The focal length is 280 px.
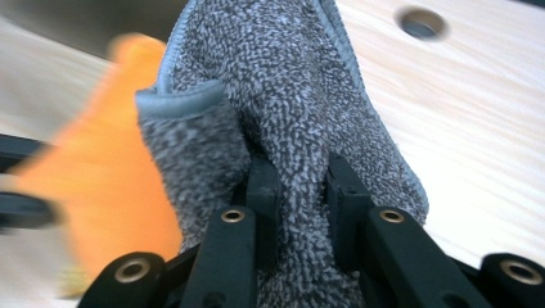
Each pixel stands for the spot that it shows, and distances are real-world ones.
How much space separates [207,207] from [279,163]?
0.028 m

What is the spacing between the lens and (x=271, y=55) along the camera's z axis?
95mm

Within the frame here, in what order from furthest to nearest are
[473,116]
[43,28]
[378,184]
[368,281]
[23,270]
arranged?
[43,28]
[473,116]
[23,270]
[378,184]
[368,281]

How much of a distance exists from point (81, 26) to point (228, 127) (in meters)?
0.293

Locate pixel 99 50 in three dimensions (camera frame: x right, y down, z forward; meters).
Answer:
(-0.167, -0.102, 0.269)

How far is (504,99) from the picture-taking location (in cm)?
24.0

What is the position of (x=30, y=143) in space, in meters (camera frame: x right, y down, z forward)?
(-0.117, -0.006, 0.134)

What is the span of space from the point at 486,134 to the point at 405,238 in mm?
218

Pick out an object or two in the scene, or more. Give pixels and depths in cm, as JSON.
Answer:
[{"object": "grey cloth", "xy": [283, 96], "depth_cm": 9.0}]

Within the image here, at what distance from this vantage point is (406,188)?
11.7 centimetres

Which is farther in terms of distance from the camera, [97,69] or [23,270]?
[97,69]

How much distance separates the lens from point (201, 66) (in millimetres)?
98

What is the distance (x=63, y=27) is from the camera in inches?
11.24

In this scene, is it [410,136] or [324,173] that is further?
[410,136]

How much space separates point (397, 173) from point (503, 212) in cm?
13.6

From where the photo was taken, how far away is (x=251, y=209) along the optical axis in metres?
0.074

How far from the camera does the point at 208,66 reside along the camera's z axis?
3.84 inches

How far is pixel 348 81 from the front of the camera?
13.1cm
